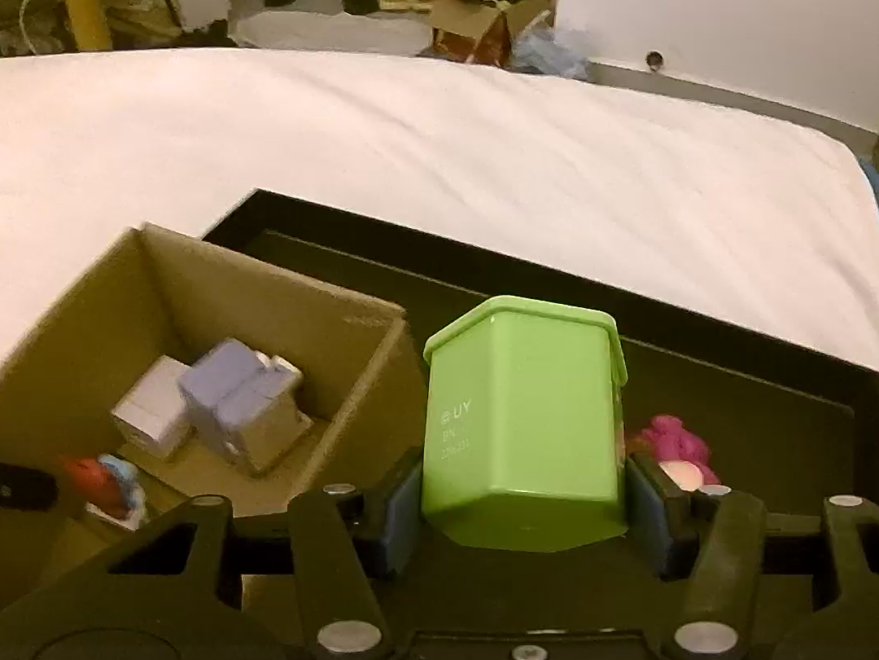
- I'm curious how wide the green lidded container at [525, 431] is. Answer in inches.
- About 1.7 inches.
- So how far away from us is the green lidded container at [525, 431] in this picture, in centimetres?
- About 11.7 centimetres.
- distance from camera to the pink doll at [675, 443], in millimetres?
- About 278 millimetres.
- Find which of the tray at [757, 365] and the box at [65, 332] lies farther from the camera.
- The tray.
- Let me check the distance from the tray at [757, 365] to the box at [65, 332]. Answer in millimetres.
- About 366 millimetres.
